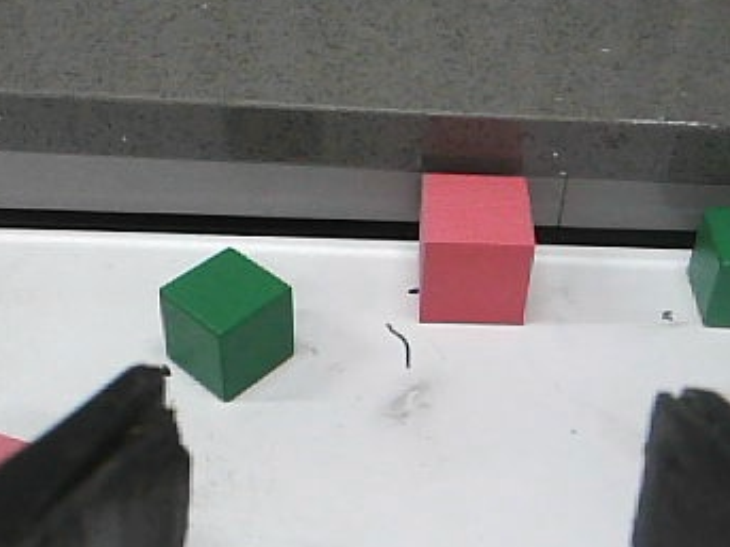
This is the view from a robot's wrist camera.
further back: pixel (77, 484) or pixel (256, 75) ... pixel (256, 75)
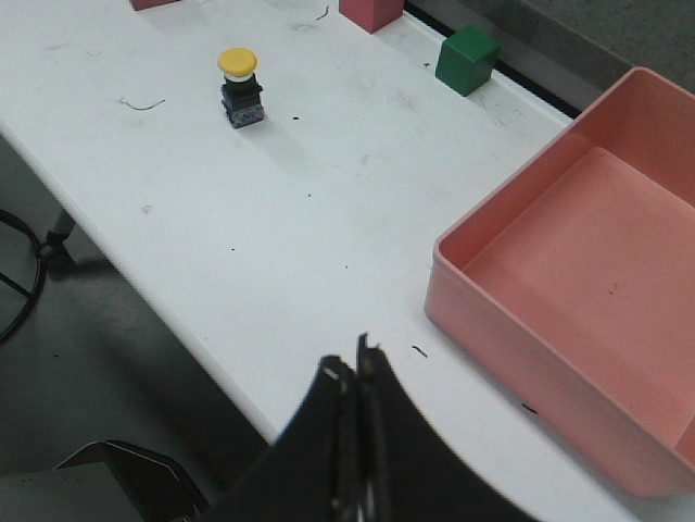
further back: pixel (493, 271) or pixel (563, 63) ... pixel (563, 63)
